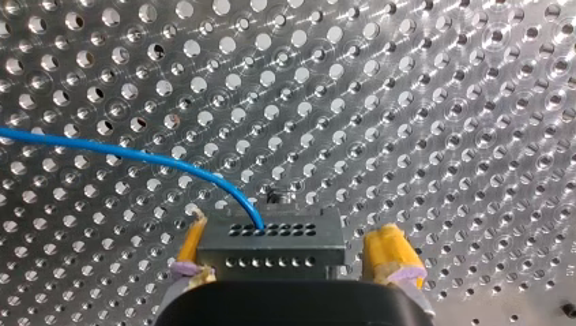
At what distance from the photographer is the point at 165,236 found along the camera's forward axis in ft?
0.913

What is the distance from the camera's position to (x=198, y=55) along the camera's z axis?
23.3 cm

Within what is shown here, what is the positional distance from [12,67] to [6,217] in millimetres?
101

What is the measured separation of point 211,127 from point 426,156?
0.135 meters

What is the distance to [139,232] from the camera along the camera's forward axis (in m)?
0.276

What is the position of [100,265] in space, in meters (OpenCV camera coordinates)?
(-0.131, 0.071, 0.285)

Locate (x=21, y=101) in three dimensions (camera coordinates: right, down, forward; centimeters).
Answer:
(-15.5, -3.6, 24.1)

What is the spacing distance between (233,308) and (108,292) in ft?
0.829

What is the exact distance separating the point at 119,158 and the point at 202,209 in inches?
2.36

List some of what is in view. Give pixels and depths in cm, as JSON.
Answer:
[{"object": "holder", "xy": [273, 253], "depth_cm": 12.6}]

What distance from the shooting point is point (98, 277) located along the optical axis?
11.37 inches

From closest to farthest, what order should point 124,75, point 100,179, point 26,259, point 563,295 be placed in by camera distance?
point 124,75 < point 100,179 < point 26,259 < point 563,295

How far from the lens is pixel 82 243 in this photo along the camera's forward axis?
27.8cm

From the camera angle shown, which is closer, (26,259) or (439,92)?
(439,92)

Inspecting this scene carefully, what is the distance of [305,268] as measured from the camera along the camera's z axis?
12.8cm

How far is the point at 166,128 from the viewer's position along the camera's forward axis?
0.817 ft

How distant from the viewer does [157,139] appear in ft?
0.825

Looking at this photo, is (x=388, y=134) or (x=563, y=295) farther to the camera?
(x=563, y=295)
